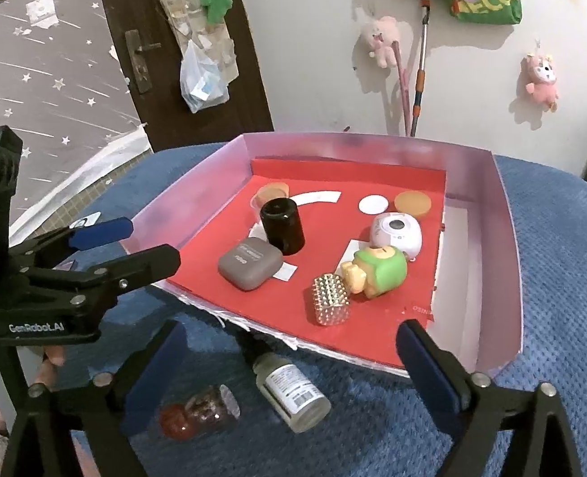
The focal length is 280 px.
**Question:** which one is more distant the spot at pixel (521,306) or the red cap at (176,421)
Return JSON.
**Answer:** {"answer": "red cap at (176,421)"}

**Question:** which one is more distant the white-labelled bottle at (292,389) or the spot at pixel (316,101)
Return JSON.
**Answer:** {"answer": "spot at pixel (316,101)"}

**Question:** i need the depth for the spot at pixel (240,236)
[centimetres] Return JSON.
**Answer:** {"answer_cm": 29.4}

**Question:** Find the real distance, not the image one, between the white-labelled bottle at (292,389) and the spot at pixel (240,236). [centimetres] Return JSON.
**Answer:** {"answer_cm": 18.7}

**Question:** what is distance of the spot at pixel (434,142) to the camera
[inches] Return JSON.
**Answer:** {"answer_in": 9.7}

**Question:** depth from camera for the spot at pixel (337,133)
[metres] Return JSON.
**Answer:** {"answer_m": 0.296}

